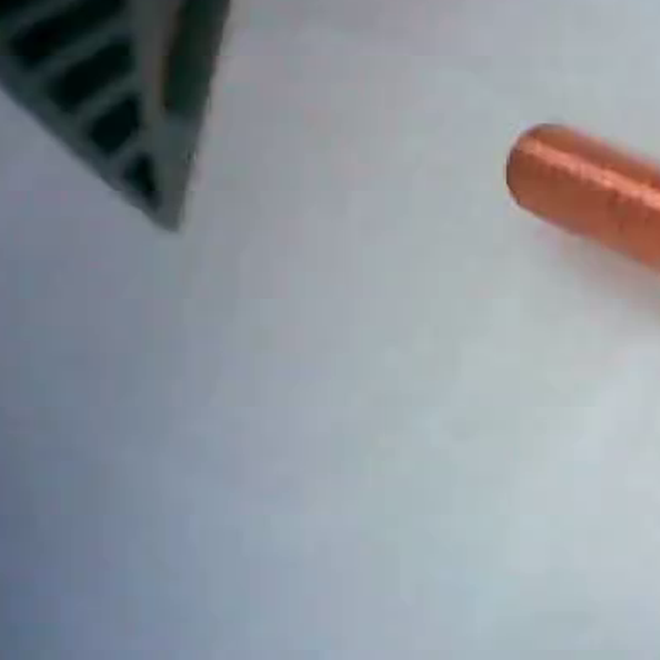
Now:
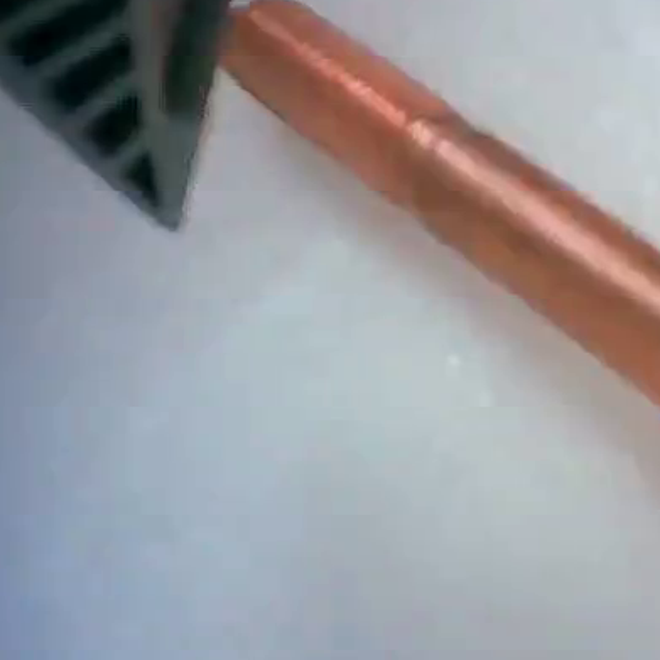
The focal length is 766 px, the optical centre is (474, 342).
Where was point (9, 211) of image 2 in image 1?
out of view
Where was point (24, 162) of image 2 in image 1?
out of view
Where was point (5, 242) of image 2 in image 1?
out of view
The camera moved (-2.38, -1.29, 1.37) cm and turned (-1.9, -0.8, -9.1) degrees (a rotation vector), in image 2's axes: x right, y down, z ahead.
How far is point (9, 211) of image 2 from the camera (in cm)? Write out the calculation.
Same point in image 1: out of view, so can't triangulate
Estimated depth ≈ 13.6 cm
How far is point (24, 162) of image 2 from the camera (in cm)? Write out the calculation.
Same point in image 1: out of view, so can't triangulate
Estimated depth ≈ 13.4 cm
